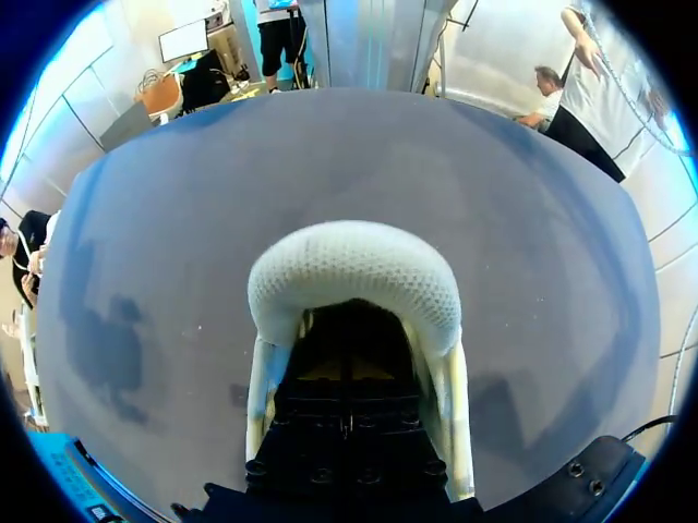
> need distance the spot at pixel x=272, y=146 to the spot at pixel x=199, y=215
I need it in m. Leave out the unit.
0.101
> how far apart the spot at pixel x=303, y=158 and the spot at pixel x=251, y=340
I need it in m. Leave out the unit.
0.164
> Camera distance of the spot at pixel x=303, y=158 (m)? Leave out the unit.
0.198
